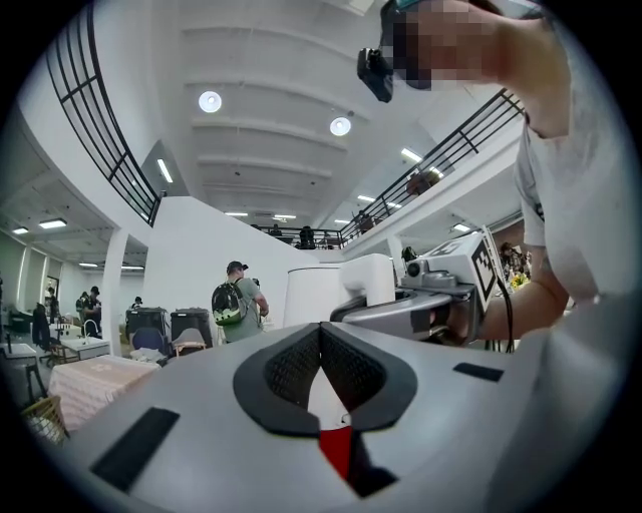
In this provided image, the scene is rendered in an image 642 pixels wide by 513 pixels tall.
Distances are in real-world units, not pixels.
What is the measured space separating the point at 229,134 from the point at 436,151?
521.3cm

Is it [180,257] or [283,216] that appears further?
[283,216]

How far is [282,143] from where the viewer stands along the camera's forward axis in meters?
3.695

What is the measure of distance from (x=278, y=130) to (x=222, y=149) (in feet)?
5.661

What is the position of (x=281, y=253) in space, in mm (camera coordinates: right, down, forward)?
(-832, 0, 3195)

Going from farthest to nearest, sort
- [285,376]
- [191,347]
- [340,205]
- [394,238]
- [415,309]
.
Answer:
[340,205]
[394,238]
[191,347]
[415,309]
[285,376]

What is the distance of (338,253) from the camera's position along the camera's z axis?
5.578m

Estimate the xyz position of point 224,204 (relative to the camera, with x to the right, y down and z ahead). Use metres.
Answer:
(-3.827, -1.969, 5.305)

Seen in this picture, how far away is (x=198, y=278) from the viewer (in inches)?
90.04

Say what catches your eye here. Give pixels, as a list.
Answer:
- kettle [316,295]

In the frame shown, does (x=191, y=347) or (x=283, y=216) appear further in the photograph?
(x=283, y=216)

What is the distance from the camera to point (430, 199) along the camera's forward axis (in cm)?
266.7

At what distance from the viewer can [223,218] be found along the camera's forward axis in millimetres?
2845

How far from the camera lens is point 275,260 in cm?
308.0

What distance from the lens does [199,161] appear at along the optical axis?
342.5 cm

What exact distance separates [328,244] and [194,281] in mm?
4458

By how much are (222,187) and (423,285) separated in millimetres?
6167

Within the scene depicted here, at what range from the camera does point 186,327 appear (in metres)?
1.624
